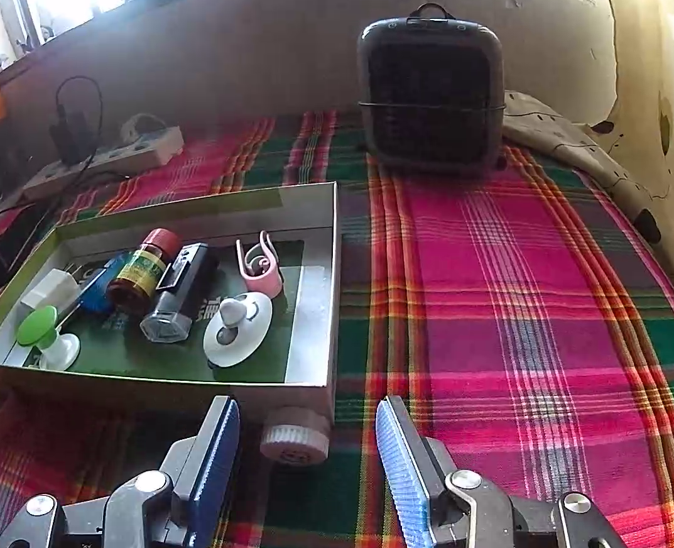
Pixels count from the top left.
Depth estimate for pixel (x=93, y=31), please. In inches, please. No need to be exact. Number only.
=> 16
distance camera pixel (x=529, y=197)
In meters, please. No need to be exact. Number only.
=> 0.29
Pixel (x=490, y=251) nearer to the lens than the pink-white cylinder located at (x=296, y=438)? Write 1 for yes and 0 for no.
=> 0
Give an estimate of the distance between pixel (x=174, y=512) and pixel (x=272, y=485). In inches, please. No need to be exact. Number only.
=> 3
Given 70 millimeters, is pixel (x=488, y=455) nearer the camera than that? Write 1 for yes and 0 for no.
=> 0
